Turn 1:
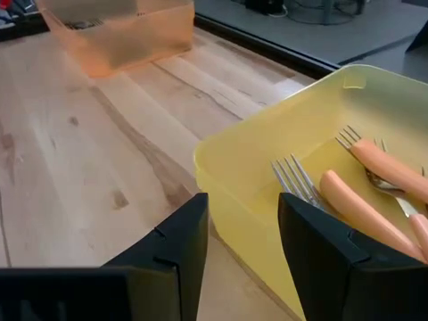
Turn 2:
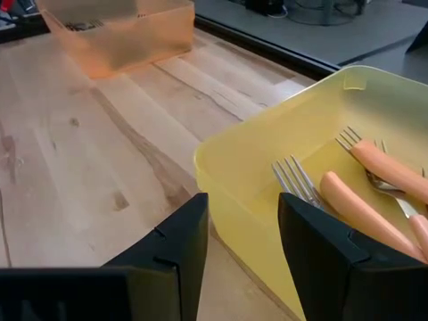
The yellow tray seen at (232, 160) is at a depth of 7.8 inches.
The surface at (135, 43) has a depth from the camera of 16.0 inches.
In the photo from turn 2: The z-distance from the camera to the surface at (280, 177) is 9.3 inches.
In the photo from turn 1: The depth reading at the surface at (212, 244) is 7.9 inches.
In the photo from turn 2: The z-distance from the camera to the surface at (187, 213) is 3.4 inches.
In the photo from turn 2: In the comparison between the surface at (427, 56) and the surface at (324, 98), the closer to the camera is the surface at (324, 98).
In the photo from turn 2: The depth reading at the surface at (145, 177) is 10.1 inches.
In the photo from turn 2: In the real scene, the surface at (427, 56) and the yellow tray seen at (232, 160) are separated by 115.8 inches, point to point.
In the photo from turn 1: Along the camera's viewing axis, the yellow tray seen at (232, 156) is 7.7 inches out.
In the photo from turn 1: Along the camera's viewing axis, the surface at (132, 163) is 10.6 inches out.
